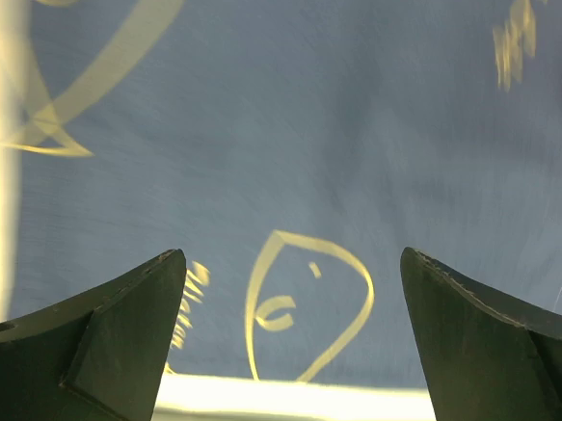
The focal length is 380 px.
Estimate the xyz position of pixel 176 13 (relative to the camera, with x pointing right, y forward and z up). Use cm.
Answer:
(-7.9, 28.7, 15.1)

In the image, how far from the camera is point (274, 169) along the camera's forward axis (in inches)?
12.62

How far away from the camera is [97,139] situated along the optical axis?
30.3cm

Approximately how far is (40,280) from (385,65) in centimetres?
34.4

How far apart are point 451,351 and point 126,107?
11.30 inches

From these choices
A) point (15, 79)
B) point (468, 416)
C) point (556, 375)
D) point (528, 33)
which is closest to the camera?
point (556, 375)

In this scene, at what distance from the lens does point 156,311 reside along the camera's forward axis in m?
0.121

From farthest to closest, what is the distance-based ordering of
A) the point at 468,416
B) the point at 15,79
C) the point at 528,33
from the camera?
the point at 528,33 → the point at 15,79 → the point at 468,416

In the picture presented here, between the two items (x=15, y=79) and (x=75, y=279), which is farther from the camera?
(x=75, y=279)

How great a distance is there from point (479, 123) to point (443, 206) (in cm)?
7.9

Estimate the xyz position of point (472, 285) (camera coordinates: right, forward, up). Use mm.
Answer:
(53, 102, -21)

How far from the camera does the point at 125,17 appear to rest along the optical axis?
0.285 m

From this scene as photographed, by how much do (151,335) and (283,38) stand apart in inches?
10.02

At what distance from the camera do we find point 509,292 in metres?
0.370

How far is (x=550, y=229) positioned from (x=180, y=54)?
375mm

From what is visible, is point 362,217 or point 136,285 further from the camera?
point 362,217

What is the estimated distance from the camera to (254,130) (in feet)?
1.023

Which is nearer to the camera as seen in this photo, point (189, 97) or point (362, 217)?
point (189, 97)

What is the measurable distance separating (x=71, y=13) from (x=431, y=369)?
1.074ft

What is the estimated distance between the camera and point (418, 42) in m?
0.307

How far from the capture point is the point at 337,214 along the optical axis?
0.335 meters

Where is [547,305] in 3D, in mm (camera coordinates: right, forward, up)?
(275, 378, -99)

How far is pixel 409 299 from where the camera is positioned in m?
0.139
